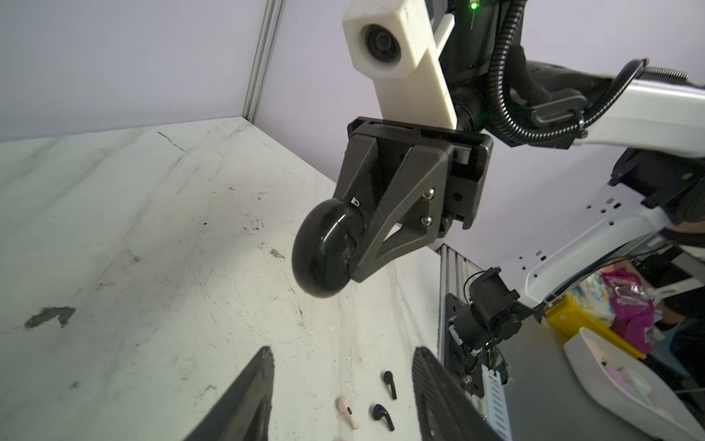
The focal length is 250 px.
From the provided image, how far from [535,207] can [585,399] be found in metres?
0.406

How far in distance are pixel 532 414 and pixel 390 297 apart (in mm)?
306

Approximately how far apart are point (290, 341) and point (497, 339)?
34.9 cm

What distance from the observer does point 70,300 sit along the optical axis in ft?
0.817

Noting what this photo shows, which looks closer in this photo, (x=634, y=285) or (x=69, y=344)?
(x=69, y=344)

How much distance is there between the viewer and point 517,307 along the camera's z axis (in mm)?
405

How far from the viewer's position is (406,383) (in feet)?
1.225

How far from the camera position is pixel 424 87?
0.475 feet

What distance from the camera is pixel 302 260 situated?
0.369 ft

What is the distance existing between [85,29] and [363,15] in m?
0.522

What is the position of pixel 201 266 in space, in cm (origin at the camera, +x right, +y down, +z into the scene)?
(-20.8, 5.9, 34.2)

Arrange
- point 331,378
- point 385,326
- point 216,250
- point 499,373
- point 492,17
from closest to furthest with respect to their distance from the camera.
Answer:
point 492,17 < point 331,378 < point 216,250 < point 385,326 < point 499,373

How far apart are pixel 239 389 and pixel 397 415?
1.109 feet

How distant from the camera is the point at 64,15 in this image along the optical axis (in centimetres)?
34.8

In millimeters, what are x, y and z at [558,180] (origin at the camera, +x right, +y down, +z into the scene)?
(501, -92, 626)

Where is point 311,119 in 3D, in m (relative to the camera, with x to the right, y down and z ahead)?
(-0.127, -0.285, 0.760)

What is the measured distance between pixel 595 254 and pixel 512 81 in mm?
283

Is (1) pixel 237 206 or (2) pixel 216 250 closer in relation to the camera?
(2) pixel 216 250

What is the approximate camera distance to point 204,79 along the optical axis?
60.5 centimetres

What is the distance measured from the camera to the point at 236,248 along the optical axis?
39.2cm

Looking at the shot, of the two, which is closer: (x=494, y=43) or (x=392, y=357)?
(x=494, y=43)

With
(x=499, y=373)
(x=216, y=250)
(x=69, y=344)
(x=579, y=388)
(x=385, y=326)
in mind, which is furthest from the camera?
(x=579, y=388)

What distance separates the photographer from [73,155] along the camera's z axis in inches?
14.26
